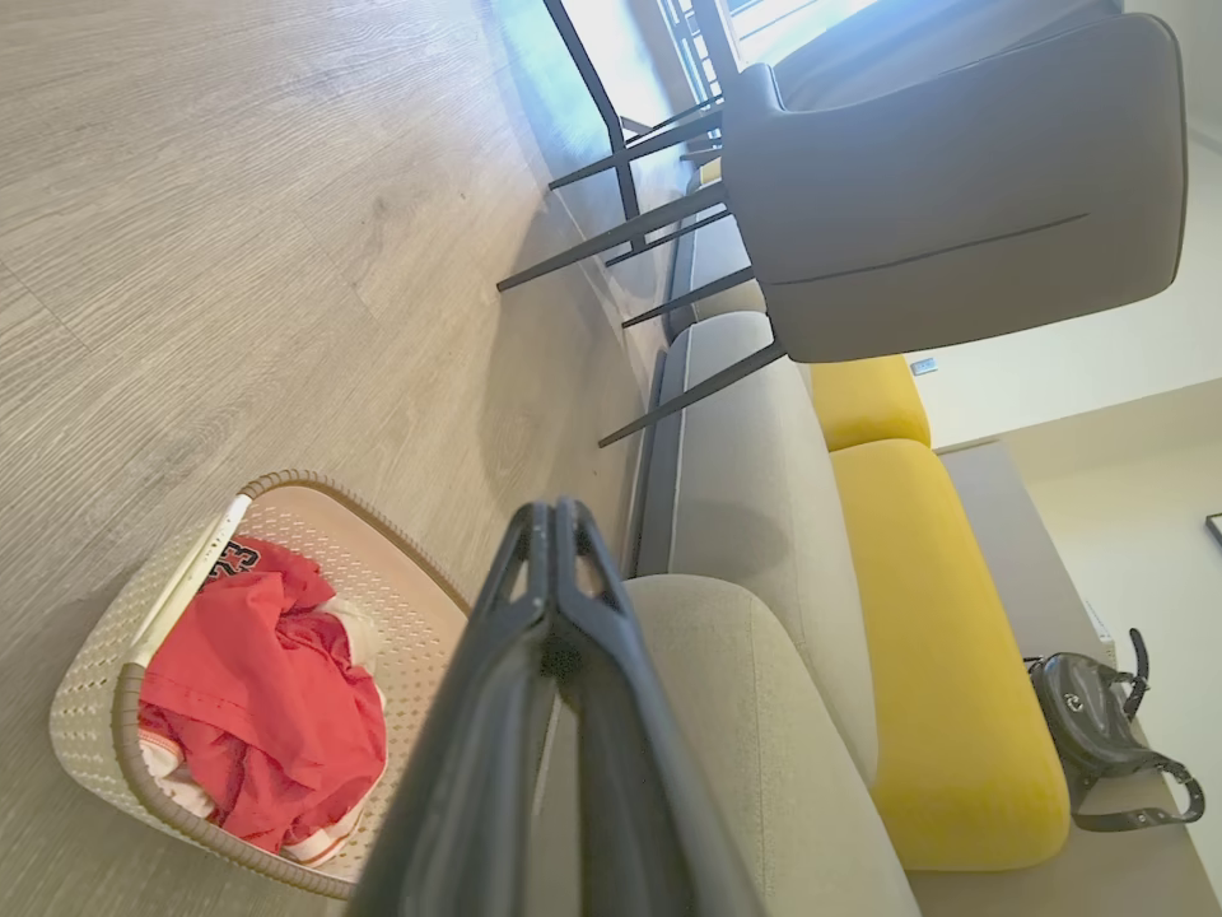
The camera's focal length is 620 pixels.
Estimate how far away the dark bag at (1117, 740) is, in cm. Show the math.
Physical size ~ 42.0 cm
Endpoints: (1093, 658), (1144, 828)
Size in the image = sqrt((1144 - 1093)**2 + (828 - 658)**2) = 177 px
Distance from the camera = focal length * physical size / size in the image = 620 * 42.0 / 177 = 147.1 cm
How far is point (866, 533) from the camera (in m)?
1.803
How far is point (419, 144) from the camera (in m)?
0.993
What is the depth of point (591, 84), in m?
1.566
